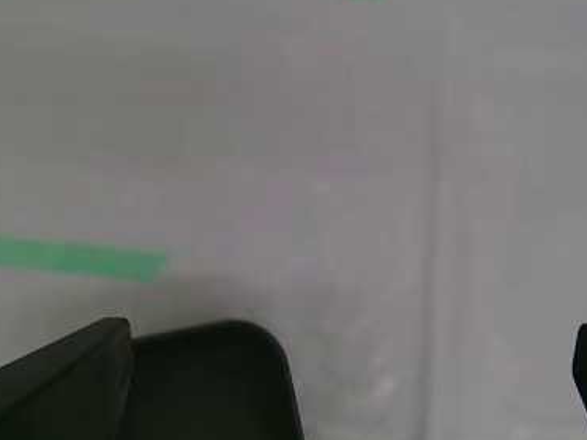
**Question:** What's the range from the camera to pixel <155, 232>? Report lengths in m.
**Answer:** 0.375 m

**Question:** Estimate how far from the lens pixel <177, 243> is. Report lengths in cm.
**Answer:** 37.3 cm

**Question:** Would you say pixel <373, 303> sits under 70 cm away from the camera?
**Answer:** yes

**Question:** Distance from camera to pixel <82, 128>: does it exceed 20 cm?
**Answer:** yes

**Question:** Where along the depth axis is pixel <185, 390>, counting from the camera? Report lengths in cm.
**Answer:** 35.0 cm

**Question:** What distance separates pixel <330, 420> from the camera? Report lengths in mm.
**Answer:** 345 mm

